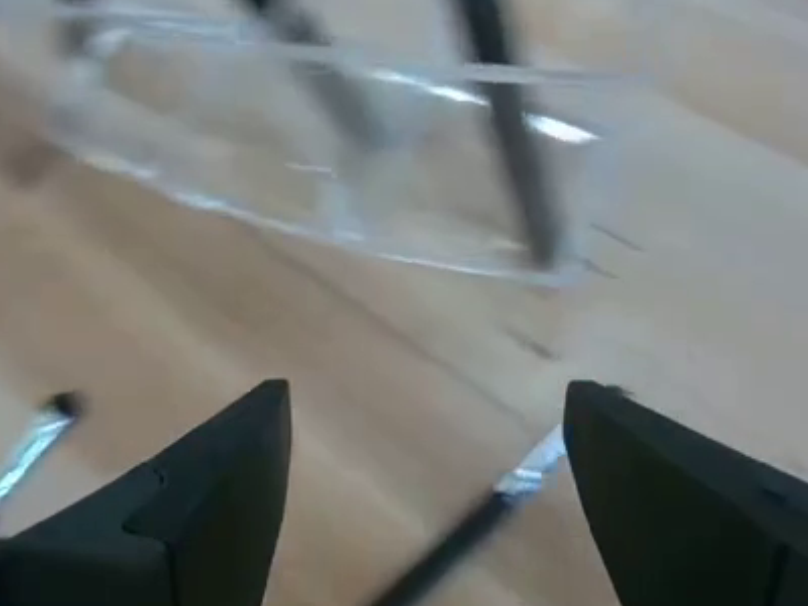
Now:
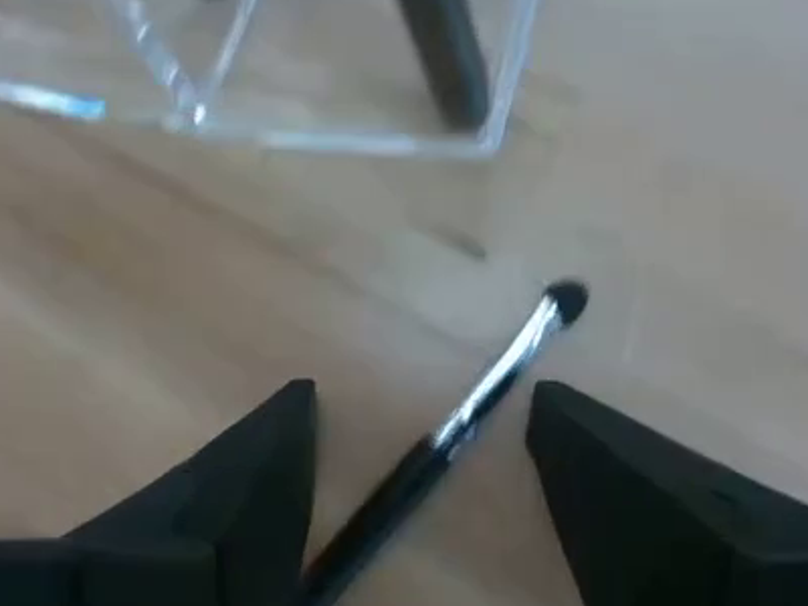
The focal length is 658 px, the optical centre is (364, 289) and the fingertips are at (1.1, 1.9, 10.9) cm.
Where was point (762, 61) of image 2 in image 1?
[796, 225]
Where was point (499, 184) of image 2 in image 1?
[572, 308]
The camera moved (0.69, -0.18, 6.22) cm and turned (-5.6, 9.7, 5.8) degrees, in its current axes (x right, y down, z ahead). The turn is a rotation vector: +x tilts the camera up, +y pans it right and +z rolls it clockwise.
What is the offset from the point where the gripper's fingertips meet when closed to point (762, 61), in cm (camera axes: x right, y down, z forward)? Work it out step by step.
Match in image 1: (796, 225)
Lens distortion: small
Corrected for the turn = (796, 225) rotated by (5.6, -9.7, -5.8) degrees = (646, 133)
Disparity in x = 646 − 762 = -116 px
Pixels from centre = 646 − 364 = 282 px
Depth = (focal length × move right − pixels from centre × move ahead) / disparity = (658 × 0.69 − 282 × 6.22) / (-116) = (454.02 − 1754.04) / (-116) = -1300.02 / (-116) = 11.2 cm
Right of the camera = (x − centre x) × depth / focal length = (762 − 364) × 11.2 / 658 = 6.8 cm
Down from the camera = (y − centre y) × depth / focal length = (61 − 289) × 11.2 / 658 = -3.9 cm
Offset = (right, down, depth) − fingertips = (6.8, -3.9, 11.2) − (1.1, 1.9, 10.9) = (5.7, -5.8, 0.3) cm
If I closed now, would that point be between the fingertips? no
